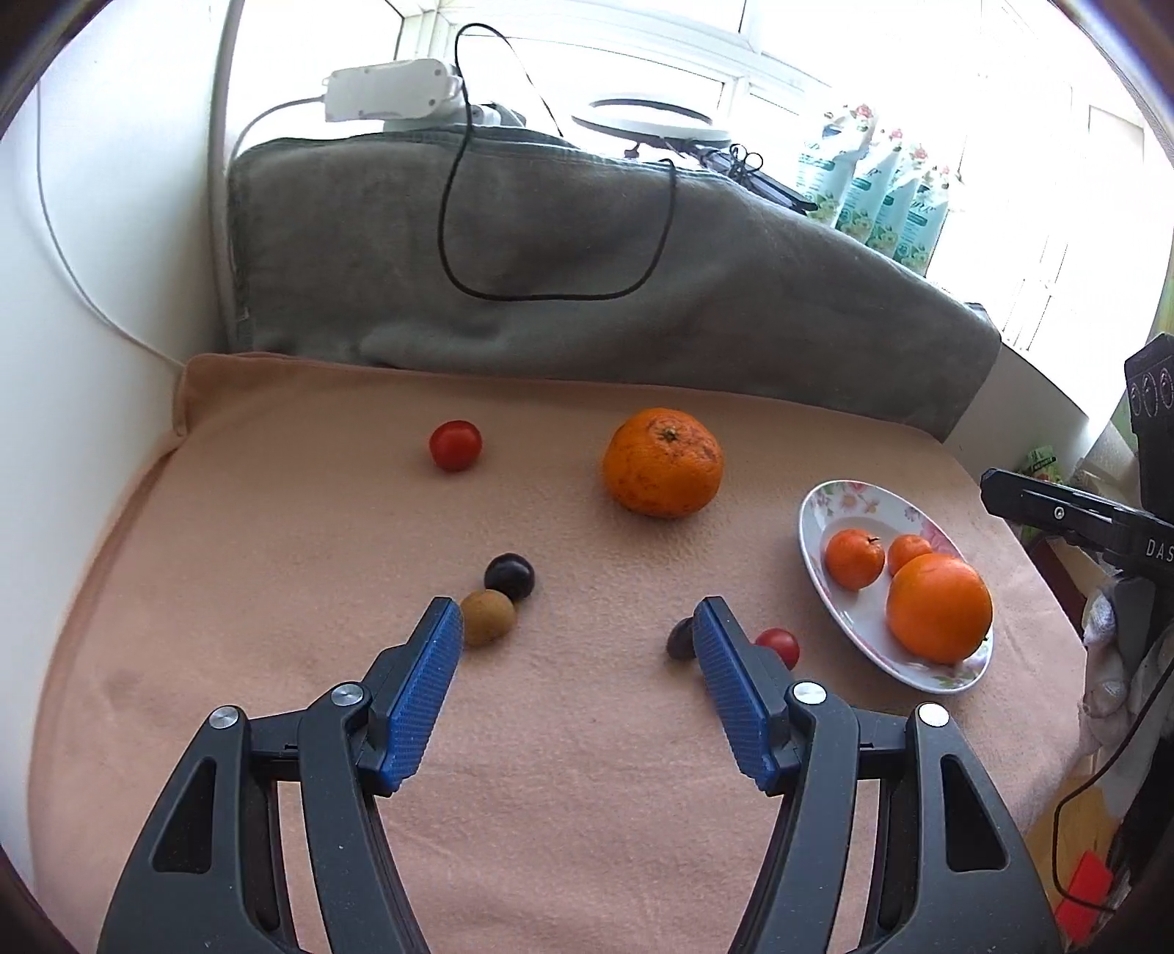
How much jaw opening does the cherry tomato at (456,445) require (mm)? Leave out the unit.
34
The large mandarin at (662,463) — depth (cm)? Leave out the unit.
24.8
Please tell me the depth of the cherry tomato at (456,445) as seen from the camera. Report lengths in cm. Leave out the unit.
26.7
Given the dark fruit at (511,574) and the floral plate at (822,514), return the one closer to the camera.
dark fruit
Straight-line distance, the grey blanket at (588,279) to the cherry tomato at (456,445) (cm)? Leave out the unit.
15.2
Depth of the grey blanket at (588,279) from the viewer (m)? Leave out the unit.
0.302
